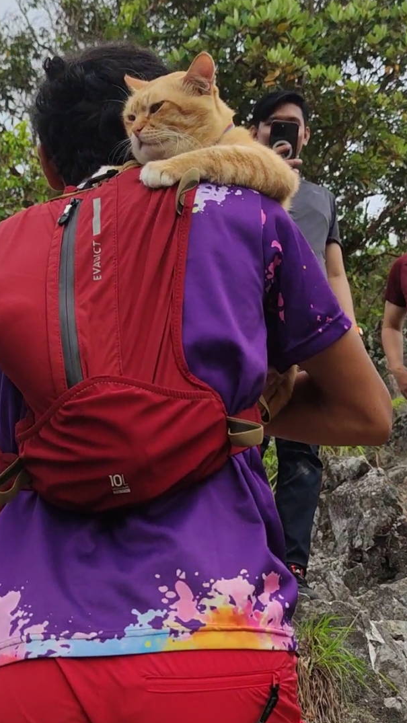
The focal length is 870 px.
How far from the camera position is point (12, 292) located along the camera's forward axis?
1.25m

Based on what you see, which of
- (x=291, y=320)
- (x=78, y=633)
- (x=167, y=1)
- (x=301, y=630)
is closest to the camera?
(x=78, y=633)

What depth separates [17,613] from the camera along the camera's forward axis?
120 centimetres

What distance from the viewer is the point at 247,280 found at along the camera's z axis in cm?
133

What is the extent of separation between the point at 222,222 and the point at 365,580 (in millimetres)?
4677

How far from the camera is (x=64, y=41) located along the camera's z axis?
10.6 m

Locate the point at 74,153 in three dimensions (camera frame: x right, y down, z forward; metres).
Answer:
(-0.25, -0.41, 1.73)

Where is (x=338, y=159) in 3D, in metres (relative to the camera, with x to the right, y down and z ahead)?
(1.35, -2.00, 8.76)

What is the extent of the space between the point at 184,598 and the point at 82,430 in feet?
0.87

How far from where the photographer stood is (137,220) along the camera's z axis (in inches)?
52.0

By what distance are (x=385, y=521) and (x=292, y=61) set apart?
4489mm

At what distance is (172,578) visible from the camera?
1.16 metres

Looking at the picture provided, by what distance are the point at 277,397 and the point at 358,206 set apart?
8.24 metres

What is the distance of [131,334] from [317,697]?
268cm

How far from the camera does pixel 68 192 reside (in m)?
1.50

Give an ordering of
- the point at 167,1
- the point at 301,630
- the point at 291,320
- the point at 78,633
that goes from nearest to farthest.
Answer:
the point at 78,633 < the point at 291,320 < the point at 301,630 < the point at 167,1

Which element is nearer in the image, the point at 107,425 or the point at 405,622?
the point at 107,425

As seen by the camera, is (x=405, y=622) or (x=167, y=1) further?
(x=167, y=1)

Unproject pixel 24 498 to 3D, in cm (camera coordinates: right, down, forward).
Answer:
(-27, 21, 132)

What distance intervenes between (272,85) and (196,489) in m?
7.60

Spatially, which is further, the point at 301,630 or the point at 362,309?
the point at 362,309

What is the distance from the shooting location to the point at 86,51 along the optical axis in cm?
184

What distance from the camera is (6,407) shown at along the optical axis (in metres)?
1.38
